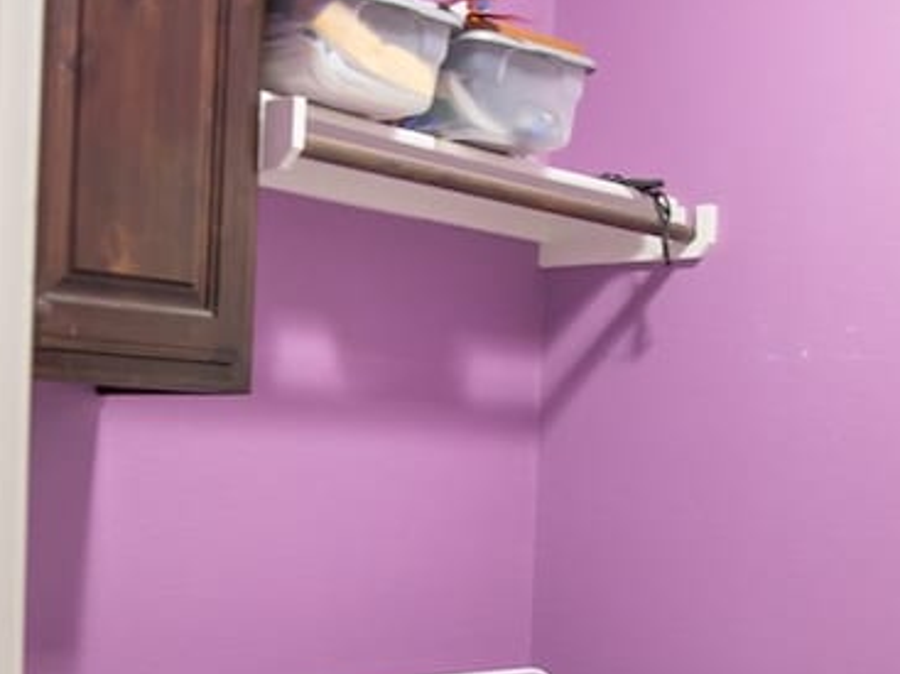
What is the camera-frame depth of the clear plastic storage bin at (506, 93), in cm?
237.5
